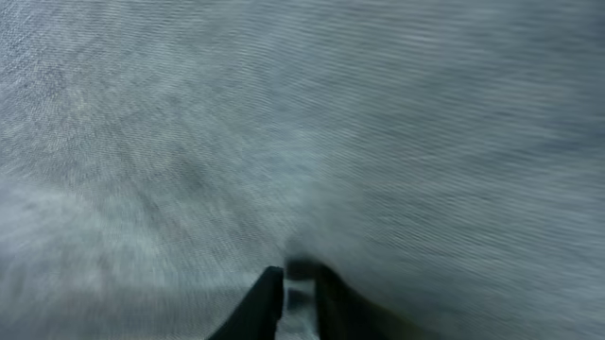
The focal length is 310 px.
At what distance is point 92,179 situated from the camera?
0.113 m

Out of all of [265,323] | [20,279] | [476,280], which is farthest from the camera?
[20,279]

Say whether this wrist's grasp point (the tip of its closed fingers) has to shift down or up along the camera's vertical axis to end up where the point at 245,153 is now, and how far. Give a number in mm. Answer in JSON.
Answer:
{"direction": "up", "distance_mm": 40}

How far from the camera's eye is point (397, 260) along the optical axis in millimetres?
89

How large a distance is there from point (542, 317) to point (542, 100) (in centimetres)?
6.3

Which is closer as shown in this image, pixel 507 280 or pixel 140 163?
pixel 507 280

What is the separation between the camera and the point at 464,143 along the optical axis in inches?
3.02

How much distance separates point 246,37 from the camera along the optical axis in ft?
0.277

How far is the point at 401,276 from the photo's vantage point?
9.1 centimetres

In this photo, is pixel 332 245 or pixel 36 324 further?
pixel 36 324

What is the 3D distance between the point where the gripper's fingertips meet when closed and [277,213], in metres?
0.022

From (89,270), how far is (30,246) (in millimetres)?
30

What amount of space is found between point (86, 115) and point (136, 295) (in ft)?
0.232

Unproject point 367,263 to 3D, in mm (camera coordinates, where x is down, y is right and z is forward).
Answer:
(29, 20, 93)

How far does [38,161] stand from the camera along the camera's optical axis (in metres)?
0.119

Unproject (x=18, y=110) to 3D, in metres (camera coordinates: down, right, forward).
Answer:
(-0.023, -0.111, 0.120)

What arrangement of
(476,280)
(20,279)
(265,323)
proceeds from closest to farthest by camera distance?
(265,323) → (476,280) → (20,279)

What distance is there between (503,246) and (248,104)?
82 mm

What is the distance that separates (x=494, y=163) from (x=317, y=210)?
0.165 ft

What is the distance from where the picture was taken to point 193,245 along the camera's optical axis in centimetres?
10.7

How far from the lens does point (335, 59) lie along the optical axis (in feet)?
0.260

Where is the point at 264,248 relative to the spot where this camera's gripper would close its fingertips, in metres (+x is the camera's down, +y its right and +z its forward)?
(-0.008, -0.012, 0.007)

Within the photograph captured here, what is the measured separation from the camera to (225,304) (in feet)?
0.360

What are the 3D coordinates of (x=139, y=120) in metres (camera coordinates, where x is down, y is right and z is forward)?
(-0.017, -0.056, 0.106)

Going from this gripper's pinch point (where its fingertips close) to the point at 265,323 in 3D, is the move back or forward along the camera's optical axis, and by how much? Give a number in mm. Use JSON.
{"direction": "back", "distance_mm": 27}

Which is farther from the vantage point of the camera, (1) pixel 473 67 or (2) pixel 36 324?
(2) pixel 36 324

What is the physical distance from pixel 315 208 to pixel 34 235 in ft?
0.390
